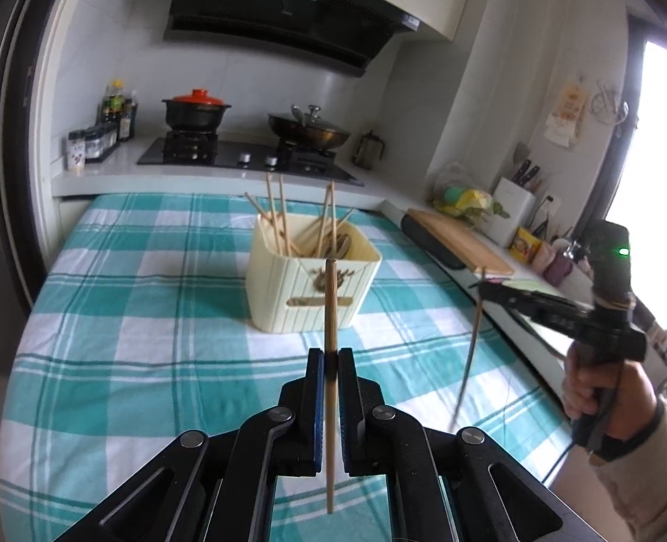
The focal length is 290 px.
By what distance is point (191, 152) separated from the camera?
0.804 metres

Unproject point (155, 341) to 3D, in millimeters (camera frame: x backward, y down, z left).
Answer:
(-306, 88, 225)

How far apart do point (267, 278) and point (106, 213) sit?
485mm

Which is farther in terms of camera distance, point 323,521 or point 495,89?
point 495,89

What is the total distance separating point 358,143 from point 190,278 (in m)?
1.224

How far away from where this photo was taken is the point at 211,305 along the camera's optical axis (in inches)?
15.42

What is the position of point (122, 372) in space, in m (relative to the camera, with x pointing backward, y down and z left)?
(-0.251, 0.115, 0.243)

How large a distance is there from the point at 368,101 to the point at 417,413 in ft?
4.591

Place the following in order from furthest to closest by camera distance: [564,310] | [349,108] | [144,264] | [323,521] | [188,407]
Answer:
1. [349,108]
2. [144,264]
3. [188,407]
4. [323,521]
5. [564,310]

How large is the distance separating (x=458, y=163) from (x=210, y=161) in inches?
37.34

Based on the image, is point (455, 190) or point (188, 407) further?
point (455, 190)

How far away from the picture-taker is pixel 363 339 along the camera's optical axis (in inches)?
17.10

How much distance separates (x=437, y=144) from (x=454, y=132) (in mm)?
100

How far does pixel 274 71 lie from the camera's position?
1.019 meters

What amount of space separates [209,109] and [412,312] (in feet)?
2.767

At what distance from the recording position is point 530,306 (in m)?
0.190

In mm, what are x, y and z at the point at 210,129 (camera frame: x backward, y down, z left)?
(-831, -488, 414)

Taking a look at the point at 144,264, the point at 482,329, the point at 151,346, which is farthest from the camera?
the point at 482,329

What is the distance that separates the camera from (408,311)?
20.95 inches

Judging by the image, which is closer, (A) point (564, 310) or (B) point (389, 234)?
(A) point (564, 310)

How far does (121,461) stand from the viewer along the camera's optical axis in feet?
0.559

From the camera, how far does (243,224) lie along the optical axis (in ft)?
2.047

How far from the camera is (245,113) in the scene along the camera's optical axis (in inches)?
42.72
